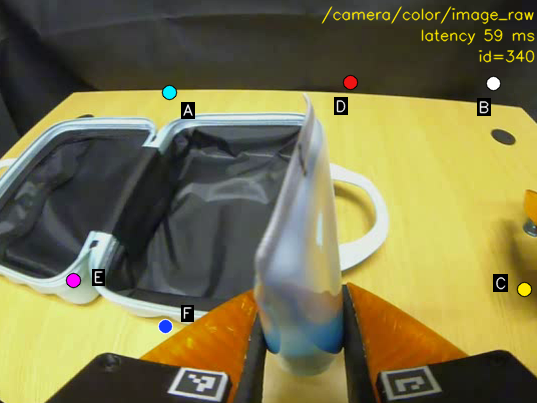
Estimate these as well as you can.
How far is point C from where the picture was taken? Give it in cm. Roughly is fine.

28

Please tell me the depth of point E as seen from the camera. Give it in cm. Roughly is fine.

26

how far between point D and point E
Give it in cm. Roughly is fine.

59

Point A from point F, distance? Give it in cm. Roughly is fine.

54

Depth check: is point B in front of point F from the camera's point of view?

No

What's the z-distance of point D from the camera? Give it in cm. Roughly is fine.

57

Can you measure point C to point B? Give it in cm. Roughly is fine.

50

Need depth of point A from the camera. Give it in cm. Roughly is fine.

63

